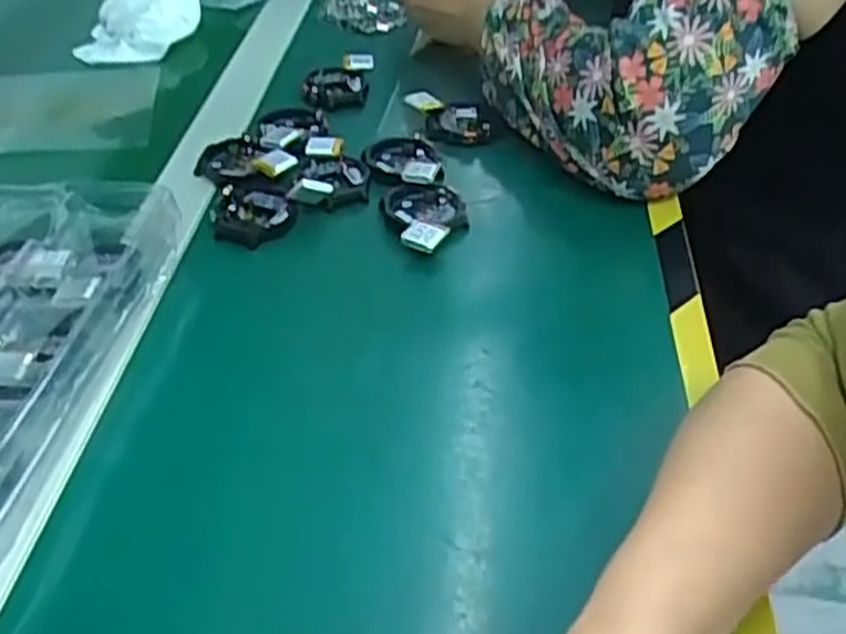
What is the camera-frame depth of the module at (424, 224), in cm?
51.8
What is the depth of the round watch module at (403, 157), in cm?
55.0
